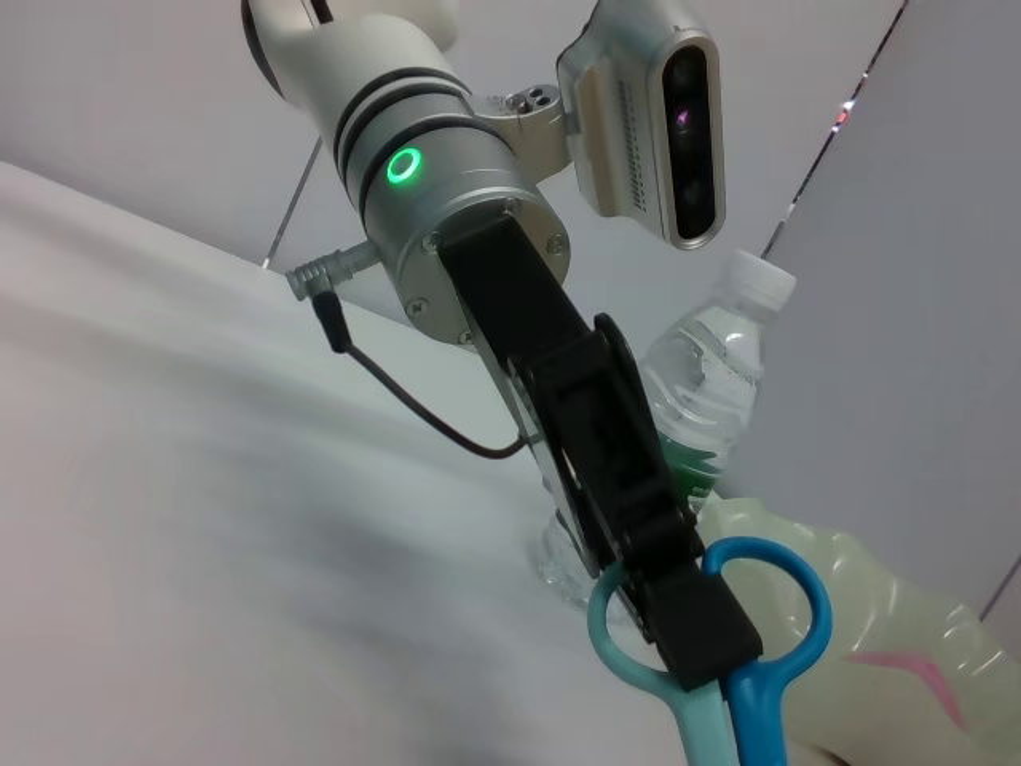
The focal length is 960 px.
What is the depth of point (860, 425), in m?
0.712
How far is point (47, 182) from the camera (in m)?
0.697
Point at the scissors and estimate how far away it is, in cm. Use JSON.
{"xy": [756, 685], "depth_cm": 21.0}
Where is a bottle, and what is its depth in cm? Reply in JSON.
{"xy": [699, 371], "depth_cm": 42.7}
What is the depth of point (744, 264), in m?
0.422
